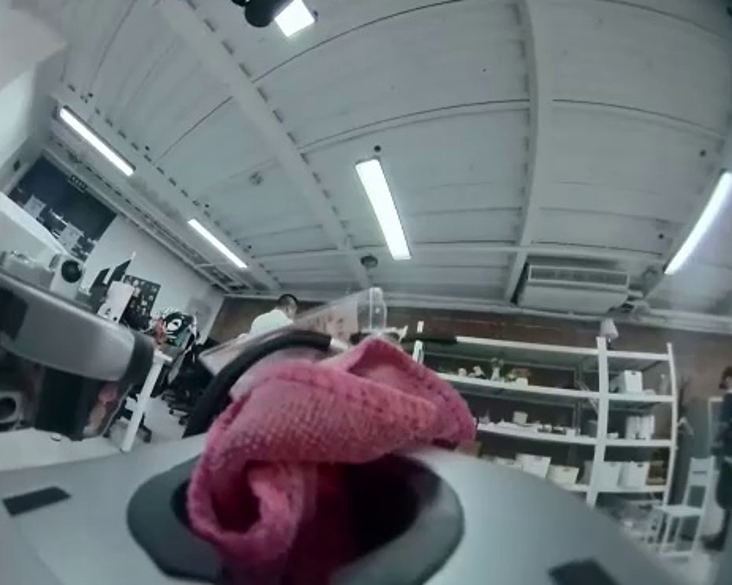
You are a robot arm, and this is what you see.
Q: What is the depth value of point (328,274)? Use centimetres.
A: Estimated at 412.7 centimetres.
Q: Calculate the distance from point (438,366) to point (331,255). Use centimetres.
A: approx 218.7 centimetres
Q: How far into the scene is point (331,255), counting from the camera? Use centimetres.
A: That's 361.6 centimetres.
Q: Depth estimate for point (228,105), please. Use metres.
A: Approximately 1.706 metres.
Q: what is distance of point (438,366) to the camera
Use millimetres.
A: About 3090 millimetres from the camera.
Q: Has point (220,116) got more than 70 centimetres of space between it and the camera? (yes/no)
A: yes
